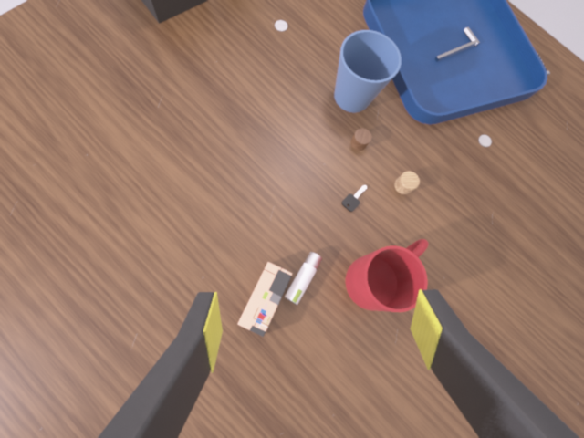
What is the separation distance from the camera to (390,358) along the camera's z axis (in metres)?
0.397

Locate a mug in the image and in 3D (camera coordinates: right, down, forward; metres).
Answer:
(388,278), at (0.125, 0.078, 0.418)

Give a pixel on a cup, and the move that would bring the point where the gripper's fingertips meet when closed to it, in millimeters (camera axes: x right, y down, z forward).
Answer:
(368, 64), offset (97, -260, 317)

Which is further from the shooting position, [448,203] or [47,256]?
[448,203]

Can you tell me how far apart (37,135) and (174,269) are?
10.02 inches

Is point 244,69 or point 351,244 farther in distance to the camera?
point 244,69

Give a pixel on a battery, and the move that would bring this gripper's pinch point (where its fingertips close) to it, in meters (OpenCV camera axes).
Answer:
(303, 277), offset (0.003, 0.031, 0.252)

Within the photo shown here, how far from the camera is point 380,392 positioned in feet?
1.266

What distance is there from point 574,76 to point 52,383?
0.873 m

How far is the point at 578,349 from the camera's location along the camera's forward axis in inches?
16.76

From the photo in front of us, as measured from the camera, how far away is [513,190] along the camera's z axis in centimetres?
47.6

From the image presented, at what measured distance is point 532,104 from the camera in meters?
0.520

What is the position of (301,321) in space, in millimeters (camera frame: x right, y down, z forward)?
(12, 126, 397)

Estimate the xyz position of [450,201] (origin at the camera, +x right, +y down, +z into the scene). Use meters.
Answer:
(0.226, -0.025, 0.460)

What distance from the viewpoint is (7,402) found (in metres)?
0.343

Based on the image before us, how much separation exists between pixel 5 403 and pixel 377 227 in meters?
0.470

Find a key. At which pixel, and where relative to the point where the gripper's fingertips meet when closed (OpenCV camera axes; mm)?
(352, 200), offset (72, -66, 300)

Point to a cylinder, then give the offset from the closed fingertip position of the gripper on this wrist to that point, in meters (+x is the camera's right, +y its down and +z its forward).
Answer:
(407, 182), offset (0.145, -0.089, 0.294)

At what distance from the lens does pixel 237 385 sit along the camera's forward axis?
0.371 m

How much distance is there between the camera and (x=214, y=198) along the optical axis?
424mm

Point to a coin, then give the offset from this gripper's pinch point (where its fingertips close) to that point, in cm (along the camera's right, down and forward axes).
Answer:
(484,140), offset (28.3, -15.9, 34.9)

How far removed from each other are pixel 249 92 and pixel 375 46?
0.604 feet
